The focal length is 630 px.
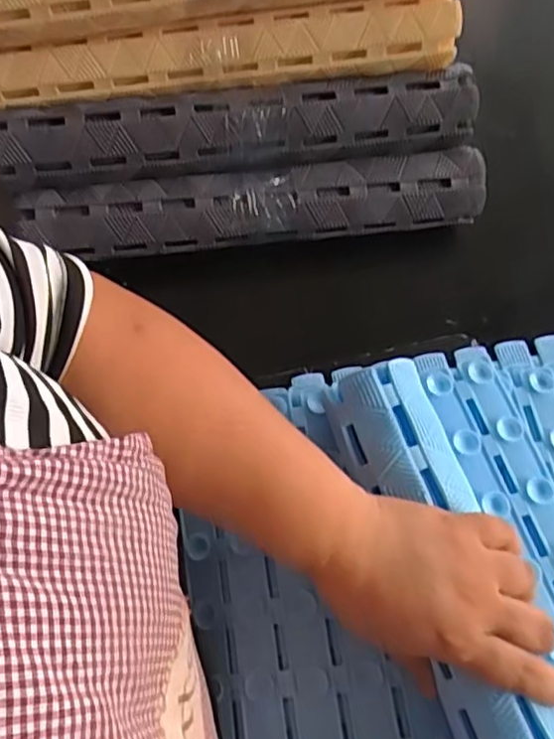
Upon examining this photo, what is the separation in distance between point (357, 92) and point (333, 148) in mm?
47

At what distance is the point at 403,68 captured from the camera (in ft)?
1.709

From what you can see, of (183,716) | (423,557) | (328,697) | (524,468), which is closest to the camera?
(183,716)

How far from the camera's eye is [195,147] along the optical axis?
0.502m

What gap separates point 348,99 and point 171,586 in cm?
41.0

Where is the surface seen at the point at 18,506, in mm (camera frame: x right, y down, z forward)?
(-84, 44, 197)

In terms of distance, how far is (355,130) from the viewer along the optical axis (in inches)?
20.44

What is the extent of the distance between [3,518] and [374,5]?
1.562ft

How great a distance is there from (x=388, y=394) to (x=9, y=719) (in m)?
0.308

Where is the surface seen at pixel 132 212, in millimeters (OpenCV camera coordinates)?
(-122, -132, 509)

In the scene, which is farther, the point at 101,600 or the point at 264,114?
the point at 264,114

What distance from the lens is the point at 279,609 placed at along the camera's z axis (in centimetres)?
44.0

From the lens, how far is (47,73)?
46.6 centimetres

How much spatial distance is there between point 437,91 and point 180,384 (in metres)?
0.350

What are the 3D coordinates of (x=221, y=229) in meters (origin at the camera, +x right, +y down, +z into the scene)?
(-0.049, -0.119, 0.527)

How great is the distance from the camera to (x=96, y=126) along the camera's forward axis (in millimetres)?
477

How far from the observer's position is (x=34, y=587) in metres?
0.193

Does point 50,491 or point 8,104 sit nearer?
point 50,491

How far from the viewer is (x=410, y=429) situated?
0.425 m

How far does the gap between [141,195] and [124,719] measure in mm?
403

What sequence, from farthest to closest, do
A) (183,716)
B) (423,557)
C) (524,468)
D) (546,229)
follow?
(546,229)
(524,468)
(423,557)
(183,716)

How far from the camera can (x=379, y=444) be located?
16.68 inches

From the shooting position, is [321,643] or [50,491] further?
[321,643]
